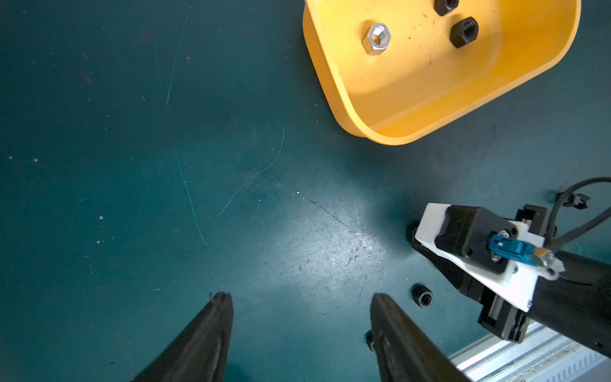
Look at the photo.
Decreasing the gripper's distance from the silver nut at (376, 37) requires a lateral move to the right.
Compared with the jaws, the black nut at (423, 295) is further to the right in the image.
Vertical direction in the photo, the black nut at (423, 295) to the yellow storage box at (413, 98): up.
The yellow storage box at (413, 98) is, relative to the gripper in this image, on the right.
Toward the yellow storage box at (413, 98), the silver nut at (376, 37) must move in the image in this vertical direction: down.
